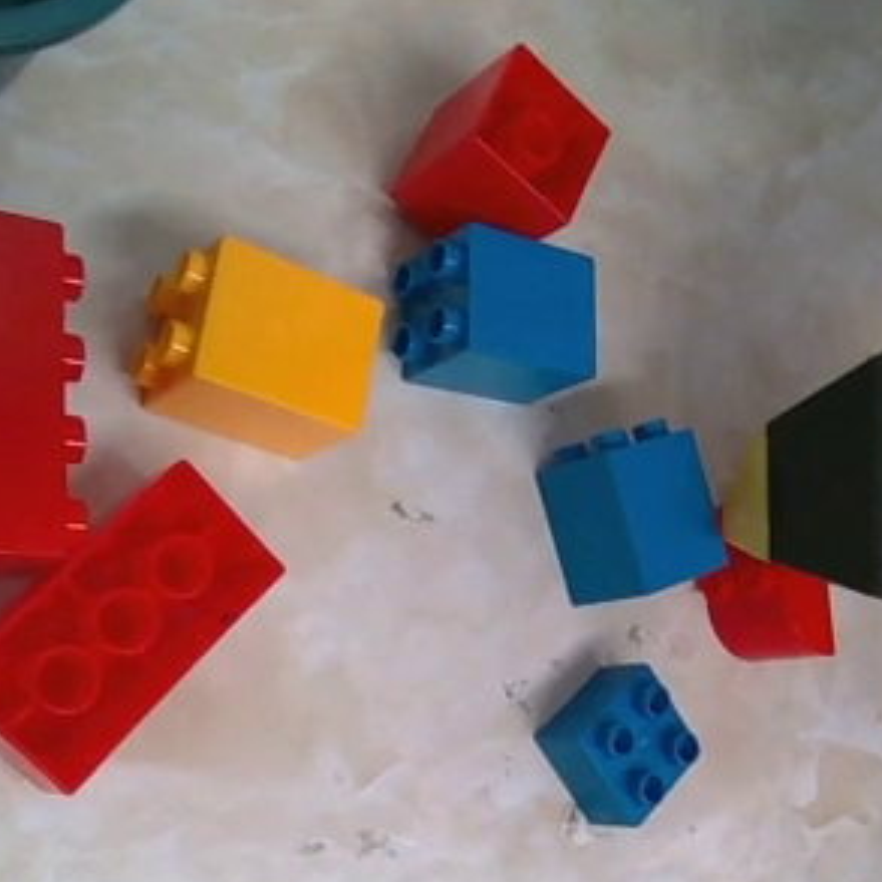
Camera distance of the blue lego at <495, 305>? Approximately 28.1 cm.
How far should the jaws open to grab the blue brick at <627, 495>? Approximately 4.3 cm.
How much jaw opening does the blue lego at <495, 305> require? Approximately 4.8 cm.
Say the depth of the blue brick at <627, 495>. Approximately 30.1 cm.
